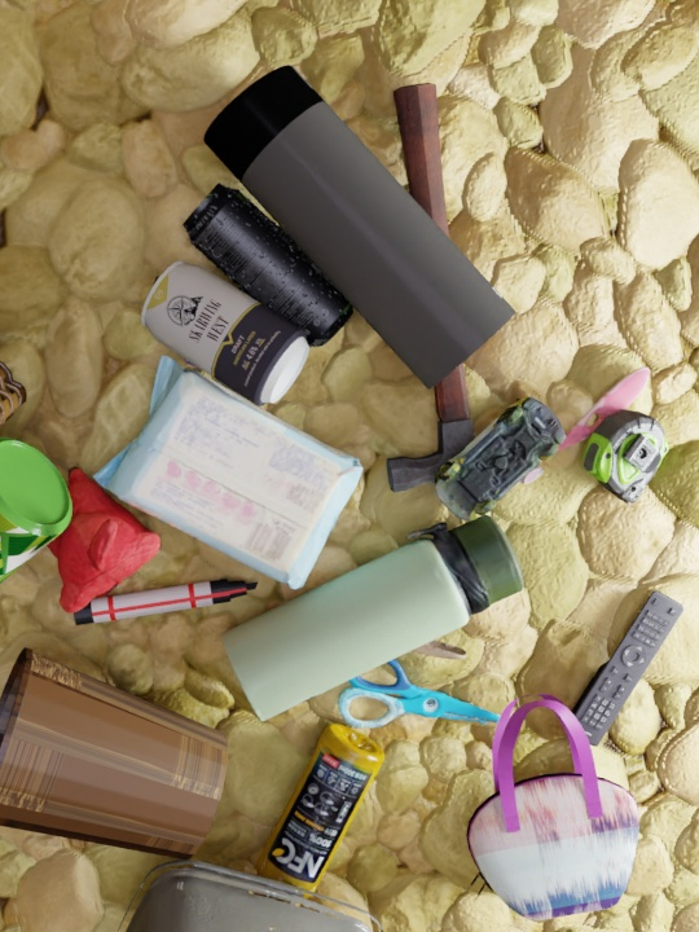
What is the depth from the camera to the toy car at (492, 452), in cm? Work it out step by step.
Edge pixels: (446, 509), (554, 413)
Actual size across the view ≈ 10.9 cm
Size in pixels = √((554 - 446)² + (509 - 413)²) = 144 px
Focal length ≈ 1190 px
Distance = focal length × actual size / size in pixels = 1190 × 10.9 / 144 = 90.1 cm
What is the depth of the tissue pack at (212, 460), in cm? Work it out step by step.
Edge pixels: (142, 429), (333, 529)
Actual size across the view ≈ 16.3 cm
Size in pixels = √((333 - 142)² + (529 - 429)²) = 216 px
Distance = focal length × actual size / size in pixels = 1190 × 16.3 / 216 = 89.8 cm
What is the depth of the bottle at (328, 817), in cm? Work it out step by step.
Edge pixels: (358, 731), (284, 882)
Actual size across the view ≈ 13.6 cm
Size in pixels = √((358 - 284)² + (882 - 731)²) = 168 px
Distance = focal length × actual size / size in pixels = 1190 × 13.6 / 168 = 96.3 cm
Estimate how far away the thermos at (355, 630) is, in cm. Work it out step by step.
Edge pixels: (236, 681), (511, 548)
Actual size across the view ≈ 23.6 cm
Size in pixels = √((511 - 236)² + (681 - 548)²) = 305 px
Distance = focal length × actual size / size in pixels = 1190 × 23.6 / 305 = 92.1 cm
